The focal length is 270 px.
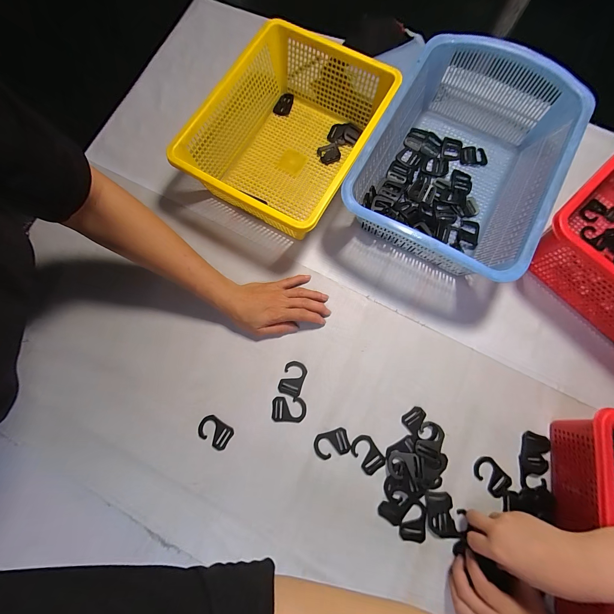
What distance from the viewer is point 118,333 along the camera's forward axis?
0.44m

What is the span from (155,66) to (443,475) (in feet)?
2.82

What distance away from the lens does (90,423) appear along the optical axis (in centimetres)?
40.9

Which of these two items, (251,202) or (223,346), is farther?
(223,346)

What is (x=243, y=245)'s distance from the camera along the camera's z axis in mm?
464

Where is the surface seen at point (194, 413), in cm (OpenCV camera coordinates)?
(-16.8, 15.8, 40.7)

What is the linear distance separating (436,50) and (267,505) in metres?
0.72

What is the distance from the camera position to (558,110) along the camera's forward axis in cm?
43.2

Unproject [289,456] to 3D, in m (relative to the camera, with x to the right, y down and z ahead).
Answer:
(-0.026, 0.216, 0.395)

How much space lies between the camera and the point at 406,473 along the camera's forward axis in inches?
15.05

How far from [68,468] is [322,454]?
0.37m

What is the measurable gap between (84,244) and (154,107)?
288 mm

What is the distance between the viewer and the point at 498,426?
0.40 m

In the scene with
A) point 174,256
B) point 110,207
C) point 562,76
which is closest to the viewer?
point 110,207

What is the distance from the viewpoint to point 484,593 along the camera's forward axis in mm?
311

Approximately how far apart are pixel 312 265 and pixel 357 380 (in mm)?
197

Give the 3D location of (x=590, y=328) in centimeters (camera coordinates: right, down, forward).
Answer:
(44.1, 3.4, 42.6)

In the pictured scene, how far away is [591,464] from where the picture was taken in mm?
323

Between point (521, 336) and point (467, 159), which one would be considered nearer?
point (521, 336)

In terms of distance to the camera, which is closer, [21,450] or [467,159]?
[21,450]

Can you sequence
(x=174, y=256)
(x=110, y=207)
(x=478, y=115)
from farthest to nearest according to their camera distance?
(x=478, y=115)
(x=174, y=256)
(x=110, y=207)

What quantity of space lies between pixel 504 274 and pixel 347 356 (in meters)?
0.23

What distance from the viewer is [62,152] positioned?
25.1 centimetres
